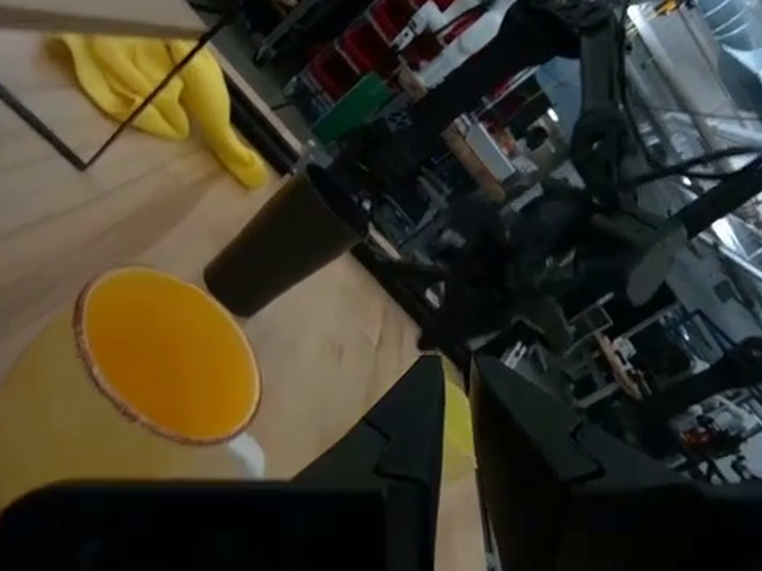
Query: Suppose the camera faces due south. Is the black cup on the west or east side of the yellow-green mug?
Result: West.
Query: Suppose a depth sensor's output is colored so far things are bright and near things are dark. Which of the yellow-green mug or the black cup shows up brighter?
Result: The black cup.
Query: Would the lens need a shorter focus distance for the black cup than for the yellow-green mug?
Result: No.
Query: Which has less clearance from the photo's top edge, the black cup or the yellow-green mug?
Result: The black cup.
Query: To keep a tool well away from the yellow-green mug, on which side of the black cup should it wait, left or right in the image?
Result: Right.
